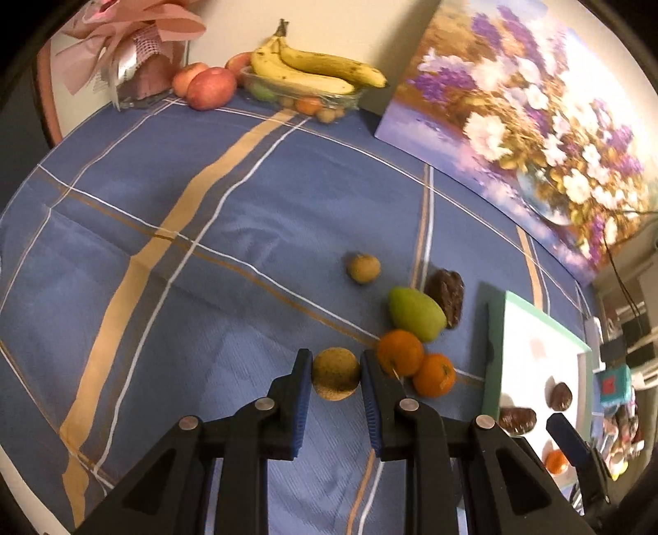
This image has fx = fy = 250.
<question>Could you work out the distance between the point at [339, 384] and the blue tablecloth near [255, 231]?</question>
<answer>15.0 cm</answer>
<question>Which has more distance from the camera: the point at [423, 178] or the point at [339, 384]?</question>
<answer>the point at [423, 178]</answer>
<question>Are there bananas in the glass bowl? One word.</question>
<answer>Yes</answer>
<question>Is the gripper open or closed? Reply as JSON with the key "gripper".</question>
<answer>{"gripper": "open"}</answer>
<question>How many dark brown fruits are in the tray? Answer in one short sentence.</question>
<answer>There are two dark brown fruits in the tray.</answer>
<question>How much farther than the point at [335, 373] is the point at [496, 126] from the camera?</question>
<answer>14.2 cm</answer>
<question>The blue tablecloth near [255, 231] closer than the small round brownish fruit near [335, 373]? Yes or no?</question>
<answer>no</answer>
